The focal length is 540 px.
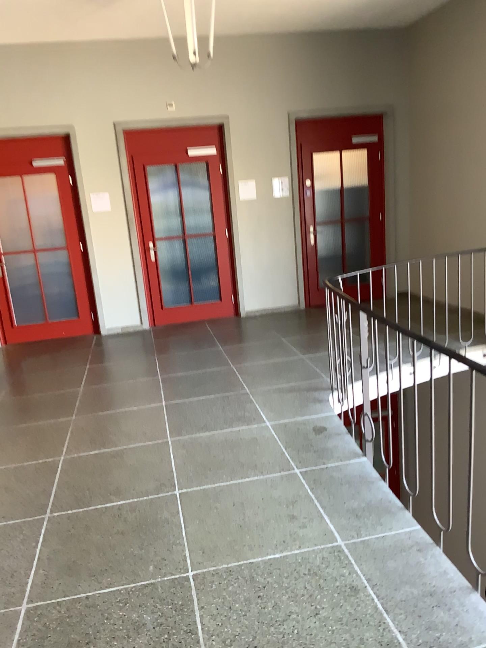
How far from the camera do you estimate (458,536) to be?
7.25ft

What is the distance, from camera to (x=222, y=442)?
3.53 m

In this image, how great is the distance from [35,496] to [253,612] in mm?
1555

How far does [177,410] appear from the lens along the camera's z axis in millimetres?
4129

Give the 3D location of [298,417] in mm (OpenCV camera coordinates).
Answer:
(405, 719, 3838)

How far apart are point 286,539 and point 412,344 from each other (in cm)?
108

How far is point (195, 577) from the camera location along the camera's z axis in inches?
89.7

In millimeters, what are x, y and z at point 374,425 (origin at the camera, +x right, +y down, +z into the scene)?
(749, 611, 3033)

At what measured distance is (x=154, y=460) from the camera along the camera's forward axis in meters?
3.34

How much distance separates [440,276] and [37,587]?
3.99 meters

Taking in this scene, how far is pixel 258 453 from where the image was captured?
3361 millimetres

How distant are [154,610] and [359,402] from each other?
1.61 m

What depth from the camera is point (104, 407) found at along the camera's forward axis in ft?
14.1

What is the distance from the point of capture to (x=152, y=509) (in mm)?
2818

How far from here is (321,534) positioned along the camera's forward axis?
8.22 feet

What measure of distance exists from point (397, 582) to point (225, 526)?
84 cm

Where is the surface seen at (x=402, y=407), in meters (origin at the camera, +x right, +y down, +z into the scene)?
(0.78, 0.44, 2.61)

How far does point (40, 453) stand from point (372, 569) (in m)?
2.31
